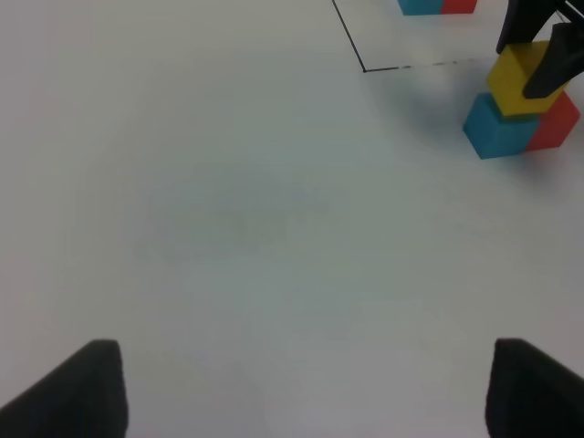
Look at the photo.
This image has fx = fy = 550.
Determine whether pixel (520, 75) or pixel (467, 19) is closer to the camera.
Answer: pixel (520, 75)
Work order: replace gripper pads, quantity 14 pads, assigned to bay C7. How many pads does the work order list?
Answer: 14 pads
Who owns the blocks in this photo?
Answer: The photo can't tell me who owns them.
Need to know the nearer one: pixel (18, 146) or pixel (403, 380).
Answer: pixel (403, 380)
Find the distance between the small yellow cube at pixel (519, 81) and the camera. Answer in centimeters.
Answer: around 40.6 centimetres
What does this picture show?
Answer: A pale tabletop with thin black lines and coloured blocks toward the upper right, where black gripper-like fingers hold a yellow block above a blue one and a red one, with dark gripper tips in the bottom corners.
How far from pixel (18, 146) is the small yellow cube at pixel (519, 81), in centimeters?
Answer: around 37.3 centimetres
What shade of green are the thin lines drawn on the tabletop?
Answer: They're black, not green.
